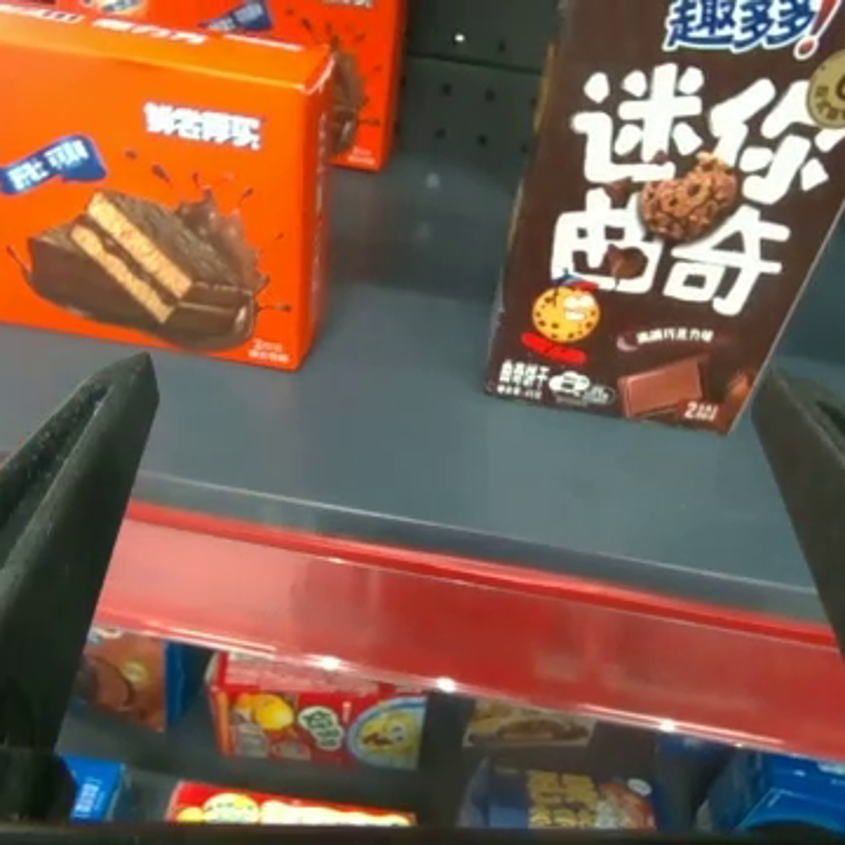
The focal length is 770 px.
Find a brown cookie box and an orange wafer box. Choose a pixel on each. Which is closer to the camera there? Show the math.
Brown cookie box: at (714, 188), depth: about 21.7 cm
Orange wafer box: at (43, 188), depth: about 23.9 cm
Compare the depths: 21.7 < 23.9
Closer: brown cookie box
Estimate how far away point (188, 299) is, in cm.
25.7
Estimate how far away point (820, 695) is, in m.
0.22
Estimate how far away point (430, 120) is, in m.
0.43
